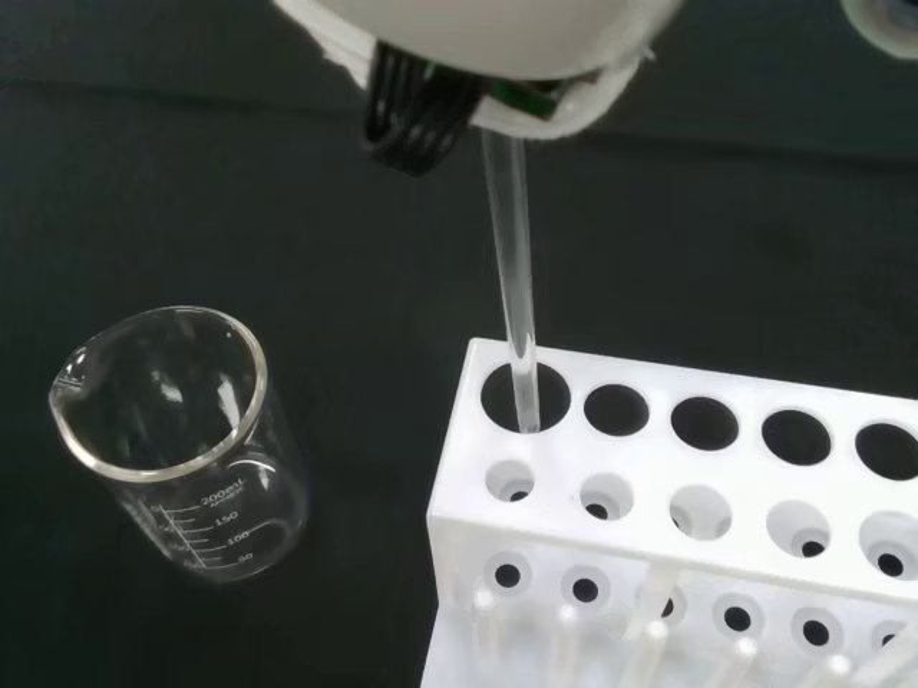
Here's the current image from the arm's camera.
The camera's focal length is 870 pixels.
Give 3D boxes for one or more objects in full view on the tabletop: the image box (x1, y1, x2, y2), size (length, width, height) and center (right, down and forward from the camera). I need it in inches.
- glass beaker: [49, 307, 307, 582], [2.7, 2.6, 3.8], [-3.8, 1.7, 13.0] in

